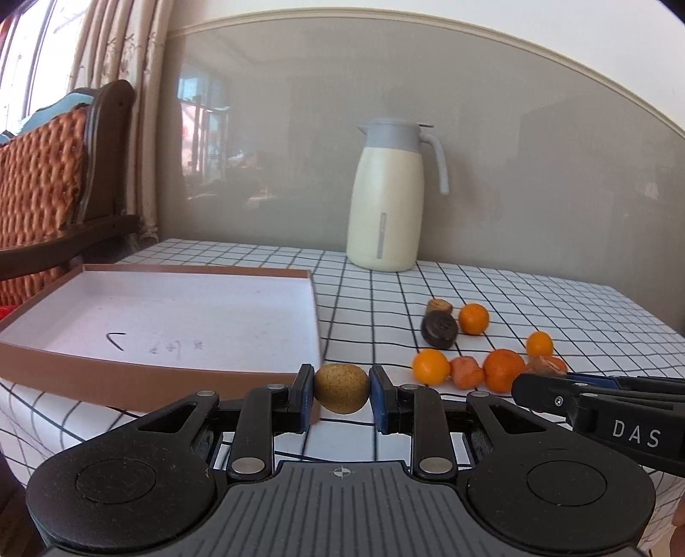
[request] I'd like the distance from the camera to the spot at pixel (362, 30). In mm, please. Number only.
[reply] 519
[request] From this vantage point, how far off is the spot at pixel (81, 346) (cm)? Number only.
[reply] 24.9
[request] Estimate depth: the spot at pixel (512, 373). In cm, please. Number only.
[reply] 24.6
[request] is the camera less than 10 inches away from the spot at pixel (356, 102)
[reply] no
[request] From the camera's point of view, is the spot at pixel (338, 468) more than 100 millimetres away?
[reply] no
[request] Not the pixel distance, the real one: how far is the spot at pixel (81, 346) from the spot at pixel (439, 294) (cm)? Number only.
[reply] 48.6
